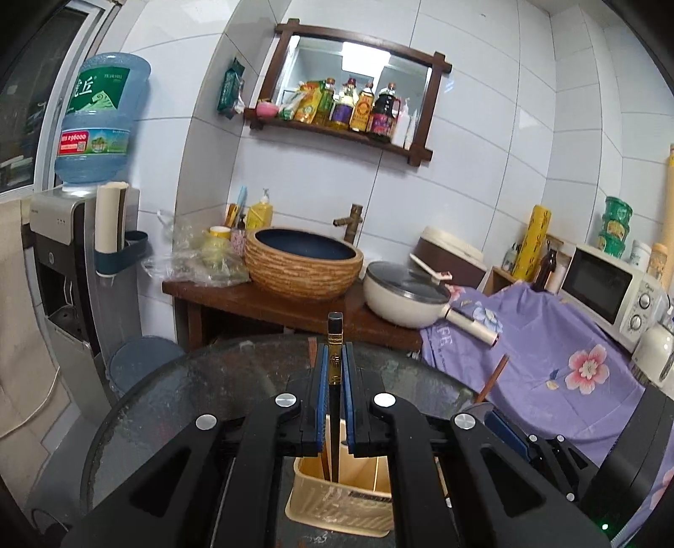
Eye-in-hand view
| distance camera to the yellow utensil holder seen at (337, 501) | 16.5 cm |
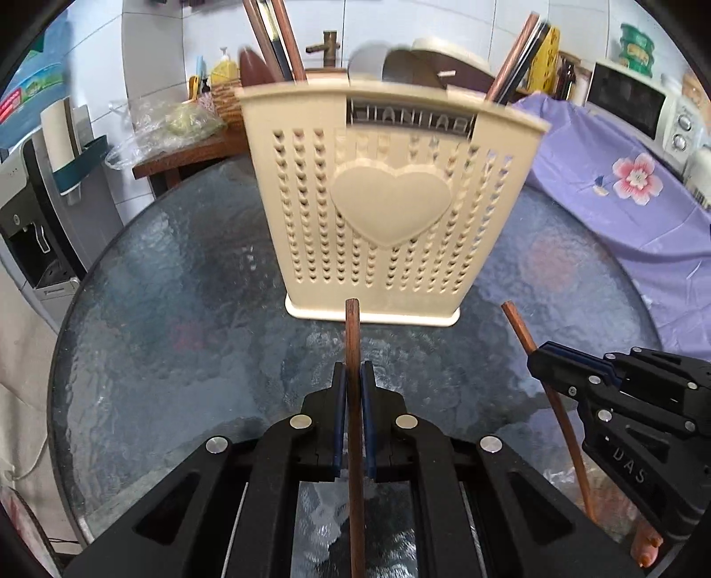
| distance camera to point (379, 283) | 17.1 cm |
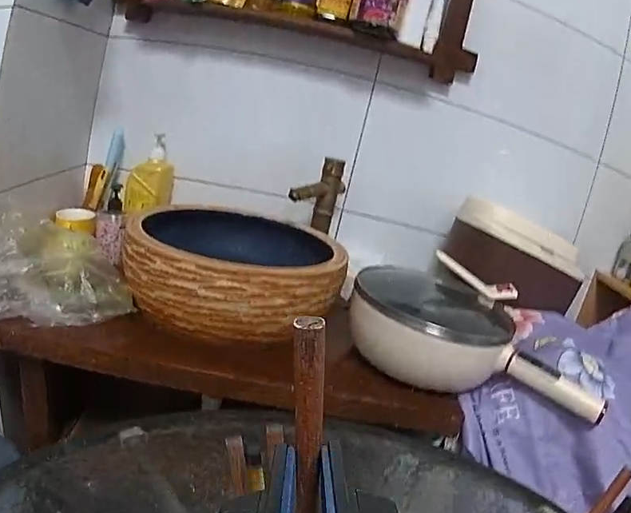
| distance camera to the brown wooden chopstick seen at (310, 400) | 11.8 cm |
